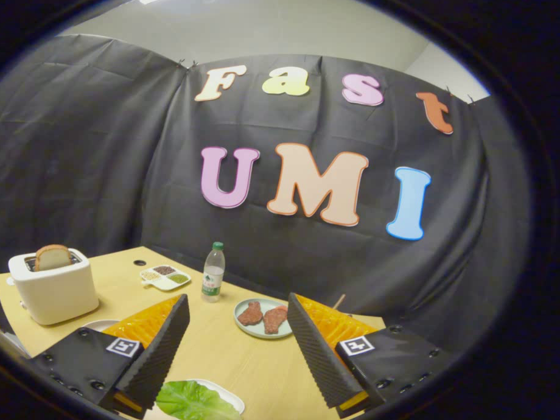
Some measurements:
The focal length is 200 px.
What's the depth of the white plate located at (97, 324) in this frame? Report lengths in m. Roughly 0.227 meters.
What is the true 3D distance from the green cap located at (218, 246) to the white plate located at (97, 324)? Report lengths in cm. Roughly 43.7 centimeters.
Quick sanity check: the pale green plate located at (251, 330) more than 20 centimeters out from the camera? Yes.
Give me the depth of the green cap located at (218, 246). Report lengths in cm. Roughly 56.4 centimeters.
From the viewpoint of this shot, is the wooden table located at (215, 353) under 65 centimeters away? Yes.
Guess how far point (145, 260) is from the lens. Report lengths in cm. Roughly 70.4 centimeters.
